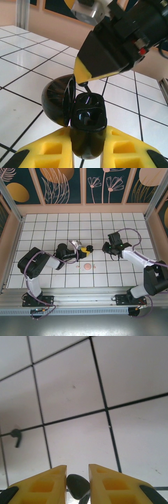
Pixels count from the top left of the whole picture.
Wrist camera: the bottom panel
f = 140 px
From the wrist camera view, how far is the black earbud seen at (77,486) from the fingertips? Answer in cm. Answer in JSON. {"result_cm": 1.0}
